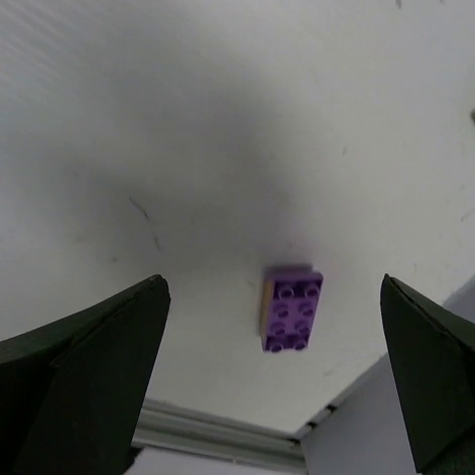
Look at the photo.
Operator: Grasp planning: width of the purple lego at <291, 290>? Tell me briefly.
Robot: The span of the purple lego at <291, 290> from edge to edge is 3 centimeters.
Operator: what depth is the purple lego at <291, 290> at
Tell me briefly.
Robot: The camera is separated from the purple lego at <291, 290> by 24 centimeters.
